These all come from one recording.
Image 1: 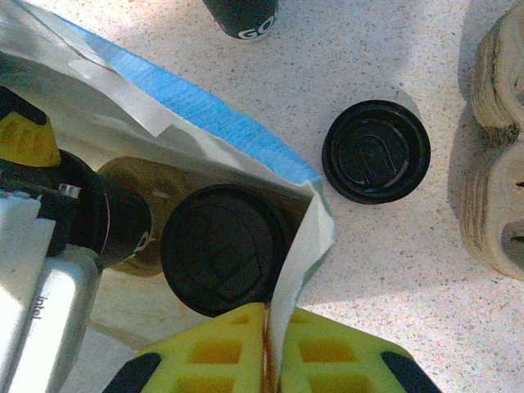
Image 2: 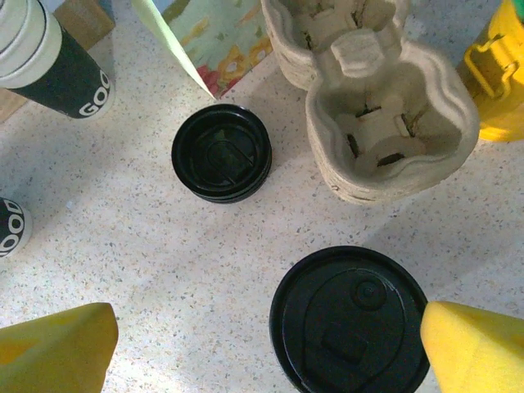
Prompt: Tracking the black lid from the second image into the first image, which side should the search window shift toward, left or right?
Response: Right.

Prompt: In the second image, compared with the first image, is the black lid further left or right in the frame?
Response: Left.

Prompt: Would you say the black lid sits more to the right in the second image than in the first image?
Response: No.

